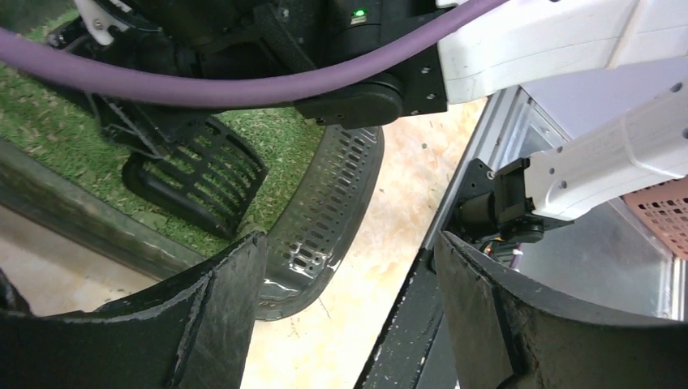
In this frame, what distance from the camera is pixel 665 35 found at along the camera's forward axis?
0.15 metres

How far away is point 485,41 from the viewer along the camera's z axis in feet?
0.50

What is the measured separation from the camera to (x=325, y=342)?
0.38 m

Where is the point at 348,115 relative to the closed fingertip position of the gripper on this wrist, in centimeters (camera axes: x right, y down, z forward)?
(-0.1, -6.1, 3.6)

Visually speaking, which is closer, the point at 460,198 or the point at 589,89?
the point at 460,198

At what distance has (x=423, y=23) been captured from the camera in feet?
0.49

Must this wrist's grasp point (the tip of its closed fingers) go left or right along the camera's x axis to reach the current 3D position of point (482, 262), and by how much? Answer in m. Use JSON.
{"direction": "right", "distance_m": 0.040}

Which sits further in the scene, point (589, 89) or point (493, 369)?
point (589, 89)

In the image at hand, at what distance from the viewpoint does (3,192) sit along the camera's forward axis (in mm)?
235

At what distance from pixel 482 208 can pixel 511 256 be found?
0.13 meters

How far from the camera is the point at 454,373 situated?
1.405ft

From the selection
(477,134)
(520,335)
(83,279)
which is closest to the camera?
(520,335)

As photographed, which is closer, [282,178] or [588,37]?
[588,37]

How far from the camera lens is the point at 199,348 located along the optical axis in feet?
0.27

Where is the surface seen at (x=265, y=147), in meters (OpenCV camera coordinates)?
(-0.092, -0.051, 0.383)

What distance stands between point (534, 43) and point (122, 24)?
9.01 inches

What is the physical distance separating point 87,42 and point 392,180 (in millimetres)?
346

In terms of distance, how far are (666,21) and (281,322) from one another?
359 mm

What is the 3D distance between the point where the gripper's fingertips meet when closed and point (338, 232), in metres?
0.18

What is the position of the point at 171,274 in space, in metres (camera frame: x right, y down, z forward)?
(-0.132, 0.060, 0.259)

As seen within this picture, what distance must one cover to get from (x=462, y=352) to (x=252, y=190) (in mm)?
294

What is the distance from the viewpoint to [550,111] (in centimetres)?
65.7

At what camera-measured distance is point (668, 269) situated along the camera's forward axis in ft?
2.37

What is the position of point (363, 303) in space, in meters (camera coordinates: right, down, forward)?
(0.015, 0.127, 0.406)

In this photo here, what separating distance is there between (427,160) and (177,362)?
0.47 m

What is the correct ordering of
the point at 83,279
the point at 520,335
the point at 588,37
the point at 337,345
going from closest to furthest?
the point at 520,335, the point at 588,37, the point at 83,279, the point at 337,345

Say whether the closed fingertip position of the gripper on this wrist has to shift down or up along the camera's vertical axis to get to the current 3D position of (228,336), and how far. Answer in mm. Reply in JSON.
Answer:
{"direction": "down", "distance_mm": 23}
